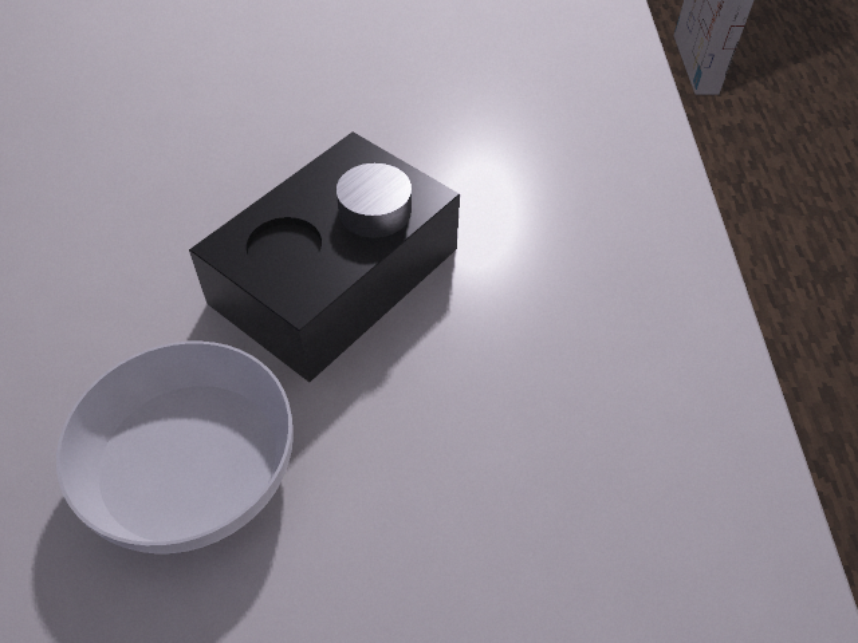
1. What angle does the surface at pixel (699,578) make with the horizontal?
0°
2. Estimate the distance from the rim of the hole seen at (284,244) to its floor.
0.2 inches
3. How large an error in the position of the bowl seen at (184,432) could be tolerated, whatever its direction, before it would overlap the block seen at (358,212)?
0.7 inches
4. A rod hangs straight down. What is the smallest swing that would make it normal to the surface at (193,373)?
56°
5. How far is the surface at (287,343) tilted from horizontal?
90°
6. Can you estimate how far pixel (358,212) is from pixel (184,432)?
5.1 inches
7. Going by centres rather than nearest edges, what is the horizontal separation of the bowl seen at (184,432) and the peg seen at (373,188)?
5.7 inches
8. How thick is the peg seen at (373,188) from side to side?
1.4 inches
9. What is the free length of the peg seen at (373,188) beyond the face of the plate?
0.6 inches
